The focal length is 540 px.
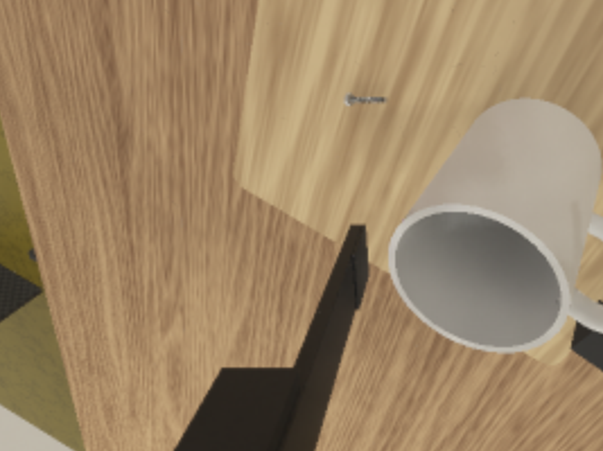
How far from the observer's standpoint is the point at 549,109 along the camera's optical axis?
0.722 ft

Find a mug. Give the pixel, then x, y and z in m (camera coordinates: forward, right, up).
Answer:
(488, 262), at (0.243, 0.090, -0.018)

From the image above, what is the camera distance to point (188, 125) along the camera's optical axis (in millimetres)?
378

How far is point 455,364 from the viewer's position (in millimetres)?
373

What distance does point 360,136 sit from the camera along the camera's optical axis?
302mm

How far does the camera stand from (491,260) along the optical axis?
0.244 meters

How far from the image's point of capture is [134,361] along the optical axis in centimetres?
65.4

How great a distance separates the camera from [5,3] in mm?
407

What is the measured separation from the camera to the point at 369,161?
0.309 meters
